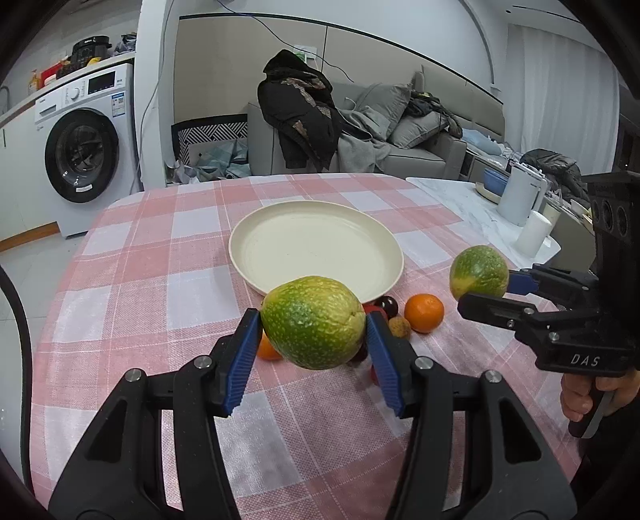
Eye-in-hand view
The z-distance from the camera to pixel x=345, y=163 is 109.6 centimeters.
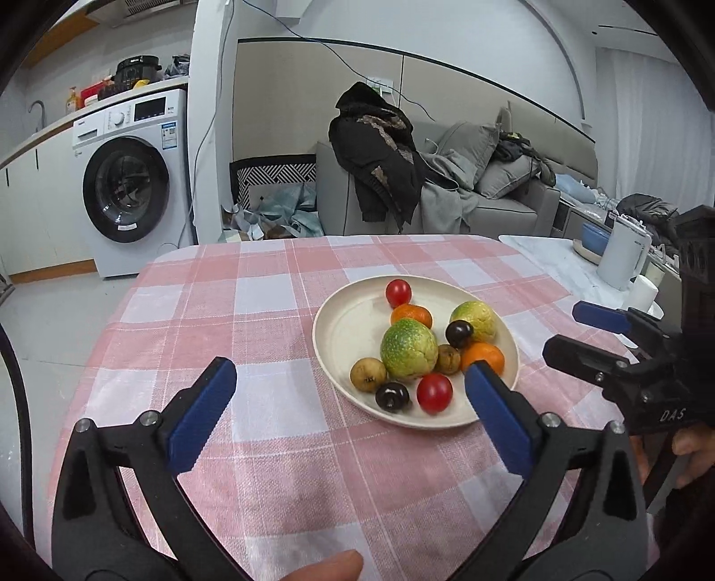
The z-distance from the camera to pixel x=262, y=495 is 12.8 centimeters.
